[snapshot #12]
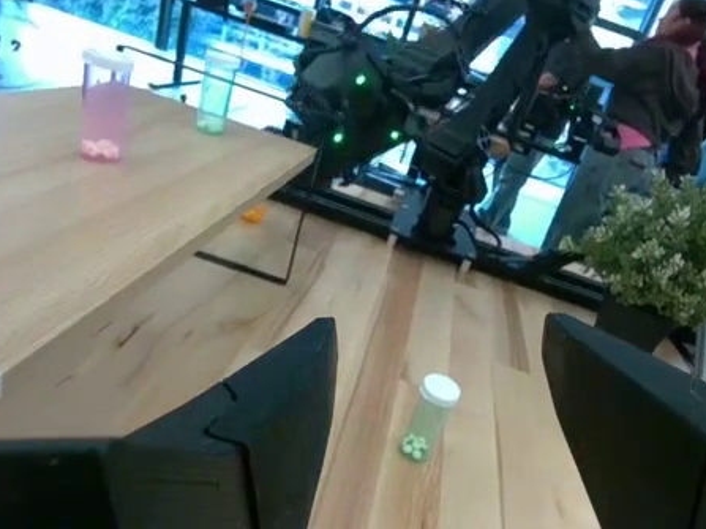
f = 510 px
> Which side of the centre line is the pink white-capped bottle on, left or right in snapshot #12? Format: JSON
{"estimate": "left"}
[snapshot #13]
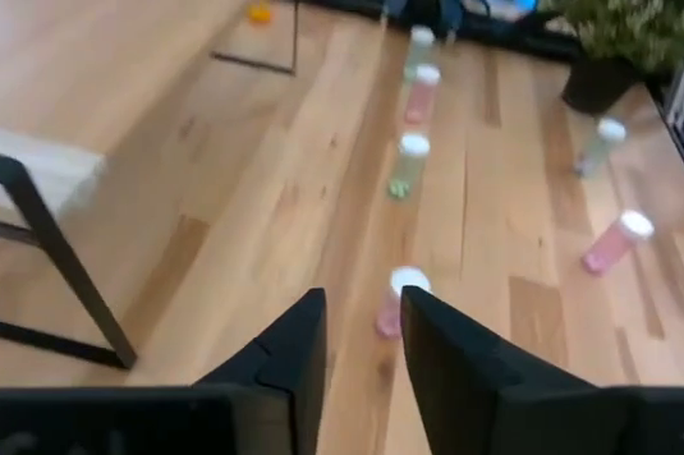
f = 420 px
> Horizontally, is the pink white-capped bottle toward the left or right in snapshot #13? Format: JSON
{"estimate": "right"}
